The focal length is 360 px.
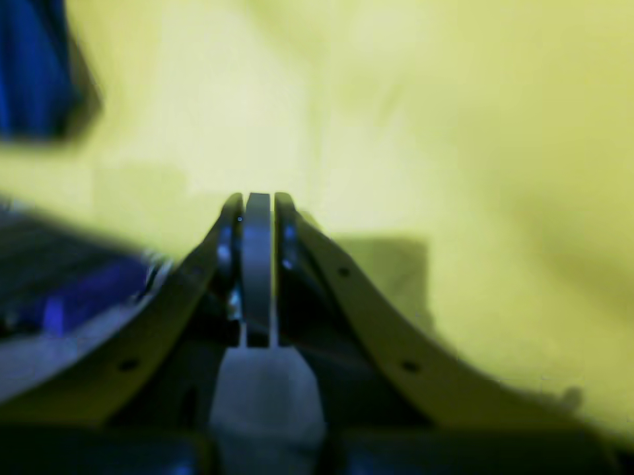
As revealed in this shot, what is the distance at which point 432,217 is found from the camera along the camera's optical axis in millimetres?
156

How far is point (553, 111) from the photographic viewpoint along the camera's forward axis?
0.459 ft

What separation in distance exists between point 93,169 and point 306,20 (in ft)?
0.411

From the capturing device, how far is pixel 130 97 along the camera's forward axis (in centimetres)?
16.2

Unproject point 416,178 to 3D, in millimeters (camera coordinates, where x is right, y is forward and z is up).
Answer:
(40, 153, 24)

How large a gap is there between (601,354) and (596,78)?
0.366ft

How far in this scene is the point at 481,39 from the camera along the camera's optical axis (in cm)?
13.6

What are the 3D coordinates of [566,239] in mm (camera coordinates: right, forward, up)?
(99, 151, -1)

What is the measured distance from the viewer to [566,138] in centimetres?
14.2

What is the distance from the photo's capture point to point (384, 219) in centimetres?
15.9

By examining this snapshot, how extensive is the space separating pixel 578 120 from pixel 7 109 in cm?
24.3

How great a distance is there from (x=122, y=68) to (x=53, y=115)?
0.041m

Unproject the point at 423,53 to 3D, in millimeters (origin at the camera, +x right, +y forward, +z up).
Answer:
(40, 140, 70)

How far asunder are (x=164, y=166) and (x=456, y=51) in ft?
0.435

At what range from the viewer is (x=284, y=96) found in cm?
15.2

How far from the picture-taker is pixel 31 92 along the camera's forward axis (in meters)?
0.159

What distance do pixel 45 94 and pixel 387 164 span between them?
6.30 inches

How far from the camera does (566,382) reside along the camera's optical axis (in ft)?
0.551
